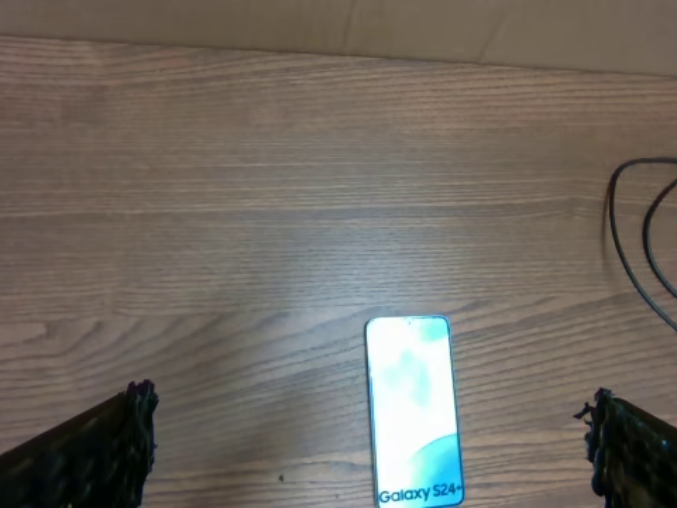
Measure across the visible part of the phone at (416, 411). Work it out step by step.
Real span ≈ 7.3 cm
Endpoints: (372, 415), (456, 409)
Apparent span = √((456 − 372)² + (415 − 409)²) = 84 px
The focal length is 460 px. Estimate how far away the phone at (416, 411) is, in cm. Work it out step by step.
Distance = focal length × real span ÷ apparent span = 460 × 7.3 ÷ 84 = 40.0 cm
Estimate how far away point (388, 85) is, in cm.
46.2
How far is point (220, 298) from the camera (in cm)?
38.4
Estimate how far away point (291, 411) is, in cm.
37.6
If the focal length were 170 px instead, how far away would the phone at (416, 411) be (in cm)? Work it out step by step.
Distance = focal length × real span ÷ apparent span = 170 × 7.3 ÷ 84 = 14.8 cm
